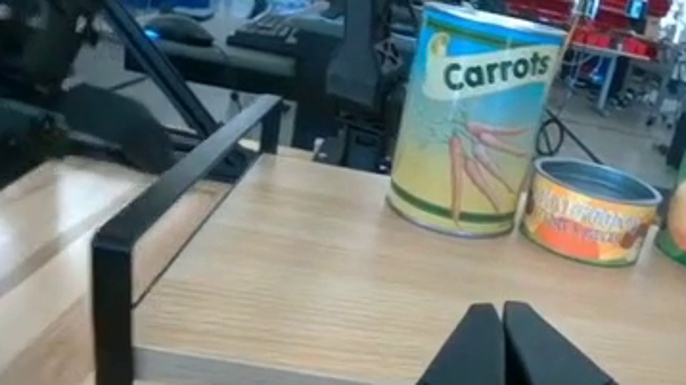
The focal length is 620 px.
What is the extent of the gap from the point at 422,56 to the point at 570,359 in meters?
0.247

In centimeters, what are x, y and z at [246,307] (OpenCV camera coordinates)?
(-3.3, 4.1, 22.3)

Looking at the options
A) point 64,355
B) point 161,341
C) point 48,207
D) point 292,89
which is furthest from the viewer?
point 292,89

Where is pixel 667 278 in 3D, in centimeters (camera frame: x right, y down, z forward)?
(16.6, 4.4, 29.4)

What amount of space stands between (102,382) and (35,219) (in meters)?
0.427

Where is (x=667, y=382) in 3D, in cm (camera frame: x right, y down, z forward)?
(11.8, 6.9, 20.7)

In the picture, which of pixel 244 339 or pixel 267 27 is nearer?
pixel 244 339

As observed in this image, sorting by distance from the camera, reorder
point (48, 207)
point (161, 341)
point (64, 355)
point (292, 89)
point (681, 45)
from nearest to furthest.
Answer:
point (161, 341) → point (64, 355) → point (48, 207) → point (292, 89) → point (681, 45)

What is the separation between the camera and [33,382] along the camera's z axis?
383mm

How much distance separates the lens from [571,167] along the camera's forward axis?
34.5cm

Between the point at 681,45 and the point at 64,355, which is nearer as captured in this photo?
the point at 64,355

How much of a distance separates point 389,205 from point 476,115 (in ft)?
0.232

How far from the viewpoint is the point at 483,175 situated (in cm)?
30.3

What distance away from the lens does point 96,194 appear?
65.4 centimetres

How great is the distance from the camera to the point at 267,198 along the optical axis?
1.055 ft

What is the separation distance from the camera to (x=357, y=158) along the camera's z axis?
2.334 feet

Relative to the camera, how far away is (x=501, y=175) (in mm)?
304

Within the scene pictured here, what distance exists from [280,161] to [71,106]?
112mm

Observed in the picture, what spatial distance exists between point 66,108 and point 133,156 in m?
0.042

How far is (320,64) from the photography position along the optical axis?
112.2 centimetres

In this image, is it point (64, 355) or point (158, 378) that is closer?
point (158, 378)

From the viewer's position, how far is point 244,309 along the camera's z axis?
222 millimetres

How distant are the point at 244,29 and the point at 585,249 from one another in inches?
40.84
